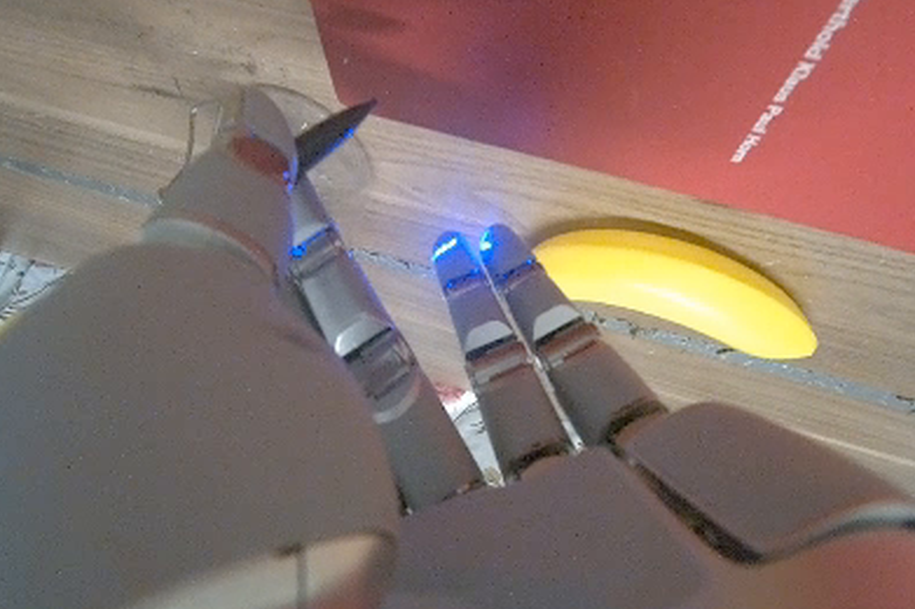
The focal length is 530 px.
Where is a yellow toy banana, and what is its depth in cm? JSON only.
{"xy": [679, 291], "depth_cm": 25.3}
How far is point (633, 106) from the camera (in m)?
0.155
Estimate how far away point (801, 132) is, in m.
0.146
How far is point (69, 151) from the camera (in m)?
0.372
